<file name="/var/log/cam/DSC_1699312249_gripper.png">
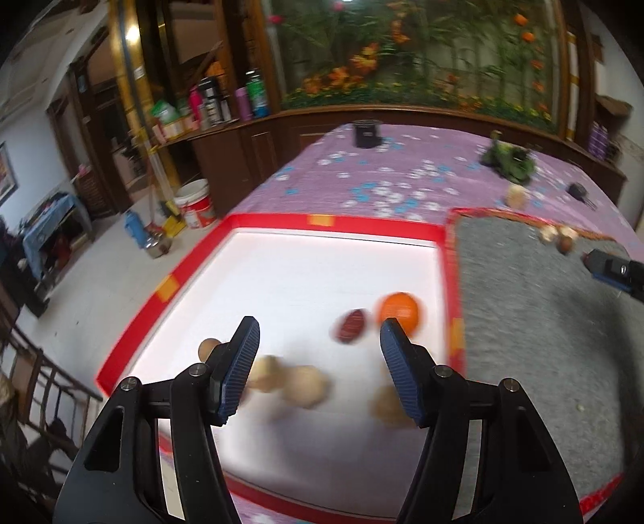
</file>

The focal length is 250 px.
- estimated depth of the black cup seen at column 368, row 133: 50.0 cm.
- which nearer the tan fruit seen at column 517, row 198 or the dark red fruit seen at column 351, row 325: The dark red fruit.
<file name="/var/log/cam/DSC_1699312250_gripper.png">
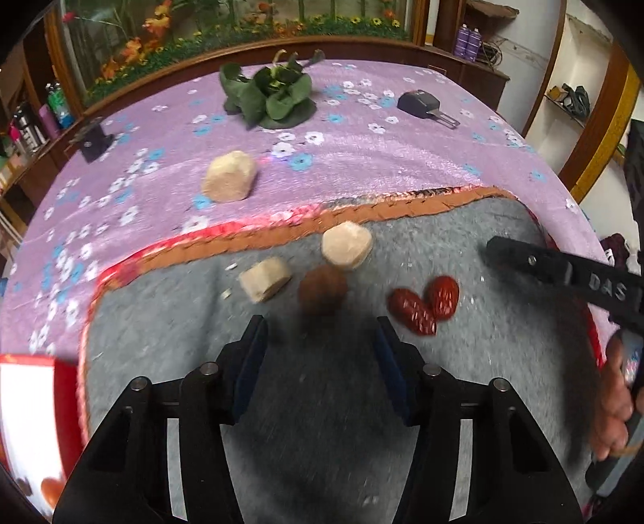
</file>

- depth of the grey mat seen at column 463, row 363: 11.7 cm.
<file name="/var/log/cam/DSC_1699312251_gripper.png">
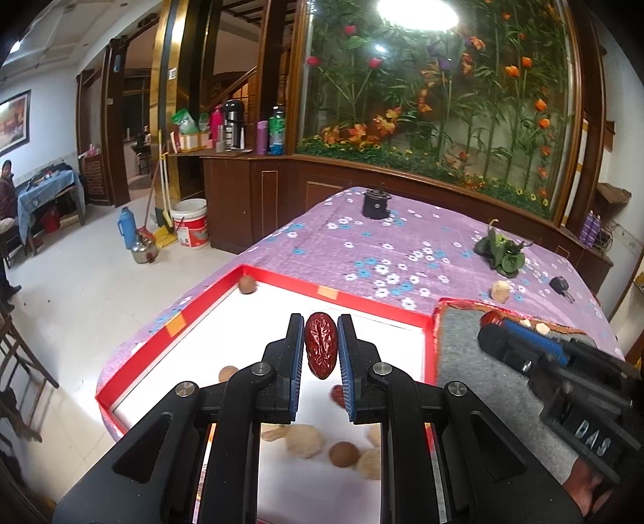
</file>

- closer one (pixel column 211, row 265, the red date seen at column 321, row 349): The red date seen at column 321, row 349.
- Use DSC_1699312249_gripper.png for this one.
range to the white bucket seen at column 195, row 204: 170.0 cm.
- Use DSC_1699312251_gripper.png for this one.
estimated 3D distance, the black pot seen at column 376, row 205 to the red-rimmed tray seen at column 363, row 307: 34.7 cm.
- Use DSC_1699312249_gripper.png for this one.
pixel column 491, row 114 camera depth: 95.0 cm.
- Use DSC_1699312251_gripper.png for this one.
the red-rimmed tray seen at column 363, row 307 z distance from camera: 30.2 cm.
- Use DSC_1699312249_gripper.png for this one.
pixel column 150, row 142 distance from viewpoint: 148.7 cm.
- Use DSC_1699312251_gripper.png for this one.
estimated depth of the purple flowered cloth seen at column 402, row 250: 47.1 cm.
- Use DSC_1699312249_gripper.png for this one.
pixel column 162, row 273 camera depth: 152.1 cm.
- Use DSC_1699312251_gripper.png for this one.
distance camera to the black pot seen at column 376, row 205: 57.7 cm.
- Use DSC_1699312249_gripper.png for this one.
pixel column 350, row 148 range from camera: 52.6 cm.
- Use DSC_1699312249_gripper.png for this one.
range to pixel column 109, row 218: 264.2 cm.
